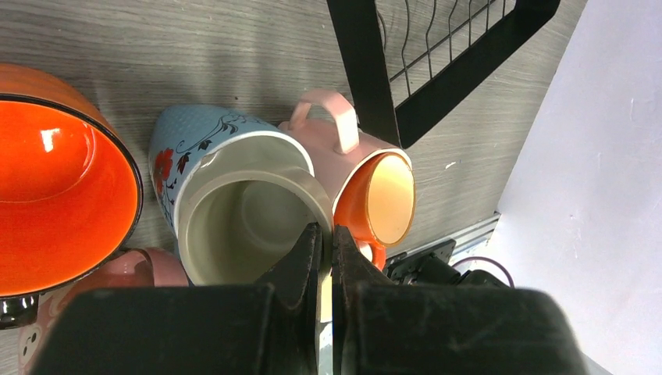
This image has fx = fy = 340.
the point at [261, 223] depth value:
17.4 centimetres.
the point at [227, 242] camera depth:
16.6 centimetres.
dist the point at [261, 223] to the point at [195, 23]:
14.4 centimetres.
the point at [52, 298] vs the point at [195, 23] closest:
The point at [52, 298].
the point at [227, 242] ↔ the point at [170, 150] distance:
6.6 centimetres.
the point at [170, 150] camera depth:
18.9 centimetres.
the point at [542, 254] camera range:
75.3 centimetres.
